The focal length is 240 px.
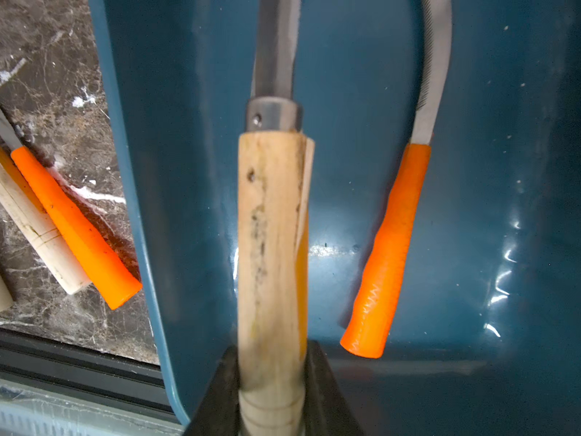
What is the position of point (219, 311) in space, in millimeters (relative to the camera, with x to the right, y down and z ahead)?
(-58, 69, 192)

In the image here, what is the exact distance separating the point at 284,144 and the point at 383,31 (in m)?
0.137

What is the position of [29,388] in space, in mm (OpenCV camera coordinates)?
(-285, 174, 246)

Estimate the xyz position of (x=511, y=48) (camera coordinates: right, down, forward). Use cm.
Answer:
(13.0, -9.4, 15.4)

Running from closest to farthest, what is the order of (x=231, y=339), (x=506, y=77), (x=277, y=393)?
(x=277, y=393)
(x=506, y=77)
(x=231, y=339)

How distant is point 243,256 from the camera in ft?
0.232

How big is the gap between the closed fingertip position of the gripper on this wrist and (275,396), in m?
0.022

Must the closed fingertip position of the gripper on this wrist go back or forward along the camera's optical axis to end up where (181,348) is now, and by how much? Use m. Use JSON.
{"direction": "forward", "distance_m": 0.052}

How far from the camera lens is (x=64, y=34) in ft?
0.550

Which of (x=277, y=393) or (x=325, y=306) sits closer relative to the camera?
(x=277, y=393)

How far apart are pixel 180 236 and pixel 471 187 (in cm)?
19.4

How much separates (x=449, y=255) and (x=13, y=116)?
35.7 centimetres

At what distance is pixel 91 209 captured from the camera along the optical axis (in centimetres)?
20.1

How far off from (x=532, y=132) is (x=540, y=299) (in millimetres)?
99

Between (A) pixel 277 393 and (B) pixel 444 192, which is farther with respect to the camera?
(B) pixel 444 192

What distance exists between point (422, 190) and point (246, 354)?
156mm

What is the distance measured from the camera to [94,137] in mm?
185

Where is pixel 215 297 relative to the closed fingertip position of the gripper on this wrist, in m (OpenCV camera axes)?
(-0.053, 0.008, 0.093)

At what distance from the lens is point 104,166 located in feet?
0.625

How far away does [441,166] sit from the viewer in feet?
0.562

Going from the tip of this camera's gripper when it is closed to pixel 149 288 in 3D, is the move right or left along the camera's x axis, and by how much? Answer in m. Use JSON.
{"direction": "left", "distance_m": 0.070}

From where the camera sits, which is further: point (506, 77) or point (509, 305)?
point (509, 305)

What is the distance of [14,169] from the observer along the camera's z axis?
186mm

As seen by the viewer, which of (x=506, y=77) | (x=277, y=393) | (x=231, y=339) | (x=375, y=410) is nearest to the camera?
(x=277, y=393)

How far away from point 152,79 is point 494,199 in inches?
8.77

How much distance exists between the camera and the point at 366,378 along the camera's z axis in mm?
197

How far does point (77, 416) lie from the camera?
24.8cm
